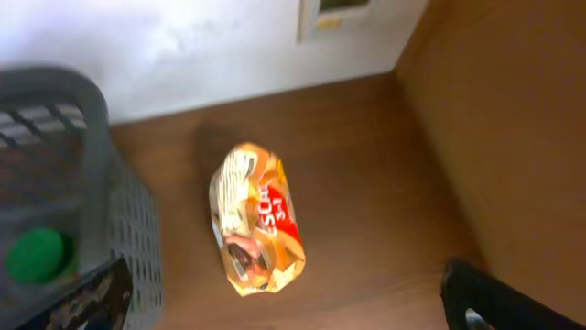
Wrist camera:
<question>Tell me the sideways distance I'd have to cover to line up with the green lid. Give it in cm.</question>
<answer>32.3 centimetres left.</answer>
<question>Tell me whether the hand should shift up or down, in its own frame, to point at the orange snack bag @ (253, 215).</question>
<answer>Go down.</answer>
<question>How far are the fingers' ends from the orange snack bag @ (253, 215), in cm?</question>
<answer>Approximately 29.5 centimetres.</answer>
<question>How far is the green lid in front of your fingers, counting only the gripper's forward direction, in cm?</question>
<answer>Something like 21.2 centimetres.</answer>
